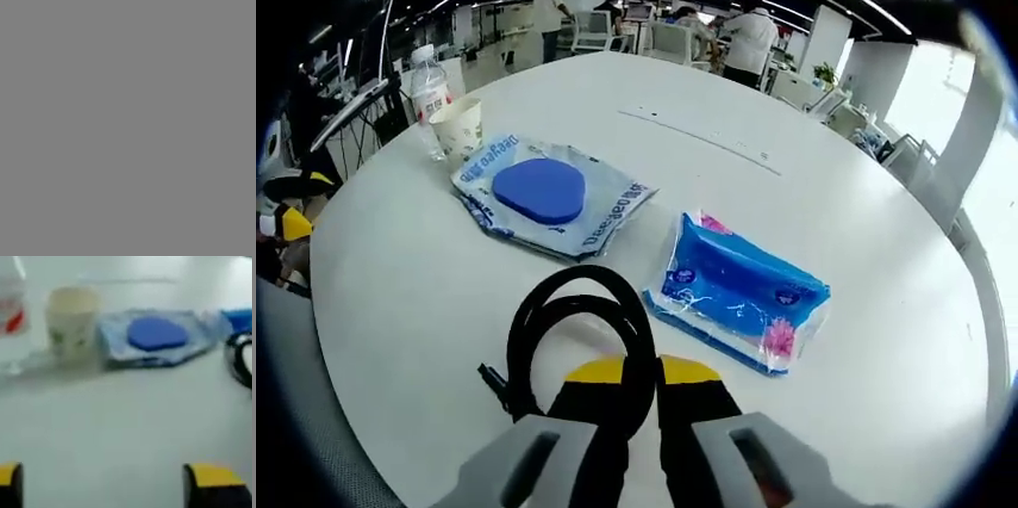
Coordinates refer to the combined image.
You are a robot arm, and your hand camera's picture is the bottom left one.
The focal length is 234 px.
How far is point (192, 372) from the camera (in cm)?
31.2
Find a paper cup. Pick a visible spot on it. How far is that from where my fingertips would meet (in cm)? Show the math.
Where the fingertips would meet: at (96, 460), depth ≈ 12.4 cm
Paper cup: at (71, 323), depth ≈ 25.6 cm
Ahead = object depth − fingertip depth = 25.6 − 12.4 = 13.2 cm
Right of the fingertips ≈ -3.1 cm
Down from the fingertips ≈ -10.3 cm
Straight-line distance = √(ahead² + right² + down²) = √(13.2² + (-3.1)² + (-10.3)²) = 17.0 cm
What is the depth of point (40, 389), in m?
0.261
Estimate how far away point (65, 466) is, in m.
0.196
